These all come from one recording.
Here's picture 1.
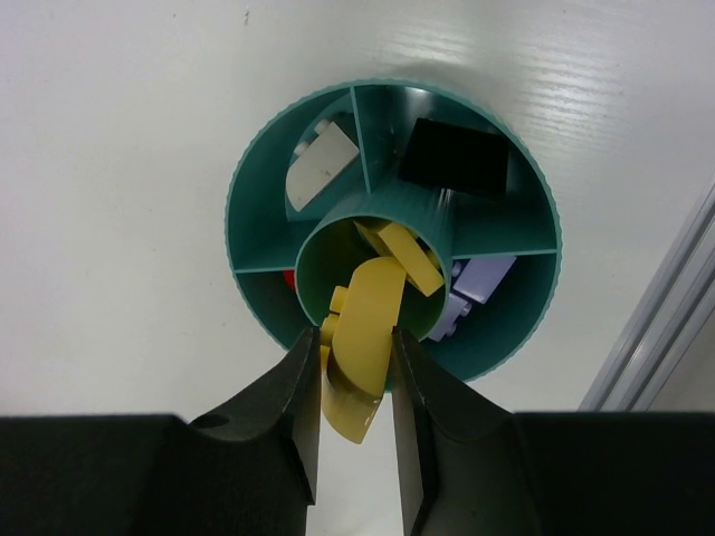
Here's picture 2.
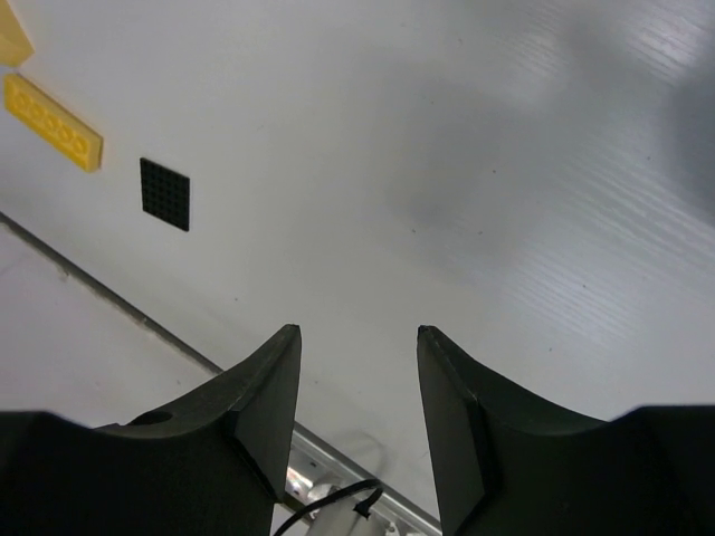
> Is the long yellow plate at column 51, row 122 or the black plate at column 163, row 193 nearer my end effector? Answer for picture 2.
The black plate.
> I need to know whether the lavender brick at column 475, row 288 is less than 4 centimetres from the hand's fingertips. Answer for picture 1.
No.
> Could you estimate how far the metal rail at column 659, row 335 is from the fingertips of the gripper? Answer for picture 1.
About 26.0 centimetres.
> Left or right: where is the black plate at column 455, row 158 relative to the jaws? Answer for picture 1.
Right.
